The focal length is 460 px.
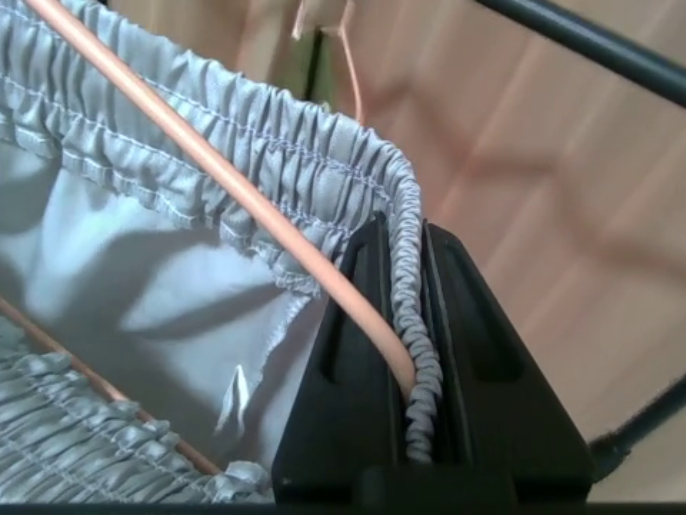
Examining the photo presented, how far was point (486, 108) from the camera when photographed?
1.684ft

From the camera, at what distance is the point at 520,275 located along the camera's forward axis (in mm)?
618

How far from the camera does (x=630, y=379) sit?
0.612 m

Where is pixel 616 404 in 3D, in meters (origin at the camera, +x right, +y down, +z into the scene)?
(0.400, 0.214, 0.642)

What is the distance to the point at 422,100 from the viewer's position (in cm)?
55.2

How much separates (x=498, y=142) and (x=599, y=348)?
319 millimetres

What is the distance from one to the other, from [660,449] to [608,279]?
32.1 cm

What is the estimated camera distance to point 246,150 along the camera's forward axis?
0.172 meters

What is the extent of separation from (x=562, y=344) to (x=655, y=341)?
11.5cm

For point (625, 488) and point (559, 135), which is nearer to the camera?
point (559, 135)

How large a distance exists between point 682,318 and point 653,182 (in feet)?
0.602

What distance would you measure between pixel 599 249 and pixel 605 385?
0.730 ft

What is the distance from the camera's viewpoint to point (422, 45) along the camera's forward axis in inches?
20.66

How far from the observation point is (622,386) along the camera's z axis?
62.3 cm

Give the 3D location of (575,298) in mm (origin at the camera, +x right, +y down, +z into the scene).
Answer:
(308, 54, 589)

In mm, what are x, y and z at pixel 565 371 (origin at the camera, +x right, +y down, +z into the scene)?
(326, 167, 653)

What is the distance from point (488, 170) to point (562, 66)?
0.142m

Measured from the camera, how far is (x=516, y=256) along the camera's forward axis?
0.608 metres

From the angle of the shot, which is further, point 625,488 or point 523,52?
point 625,488

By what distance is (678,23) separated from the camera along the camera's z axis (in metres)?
0.408
